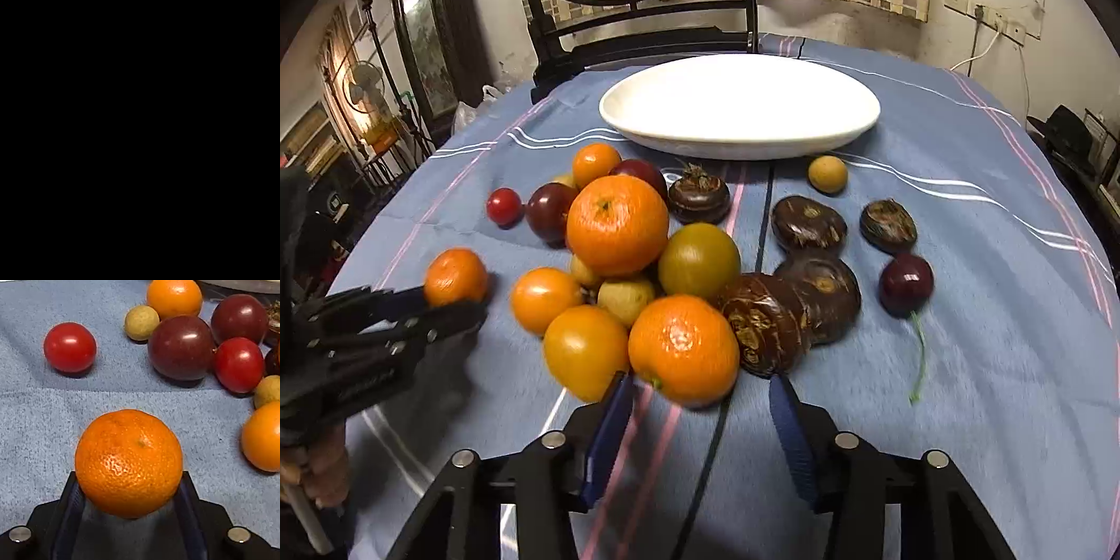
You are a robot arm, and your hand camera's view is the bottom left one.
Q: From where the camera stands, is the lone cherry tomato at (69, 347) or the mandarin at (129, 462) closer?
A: the mandarin
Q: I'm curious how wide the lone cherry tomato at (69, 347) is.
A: 1.2 inches
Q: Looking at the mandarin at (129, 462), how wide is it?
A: 1.6 inches
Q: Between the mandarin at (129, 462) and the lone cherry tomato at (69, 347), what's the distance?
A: 3.2 inches
